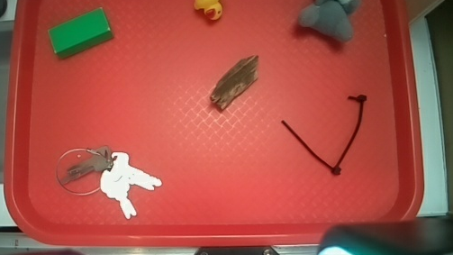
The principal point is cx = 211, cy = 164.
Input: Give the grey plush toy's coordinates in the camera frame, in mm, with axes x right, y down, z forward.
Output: (112, -150, 271)
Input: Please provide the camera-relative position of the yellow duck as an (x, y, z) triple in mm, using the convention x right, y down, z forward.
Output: (-1, -162, 290)
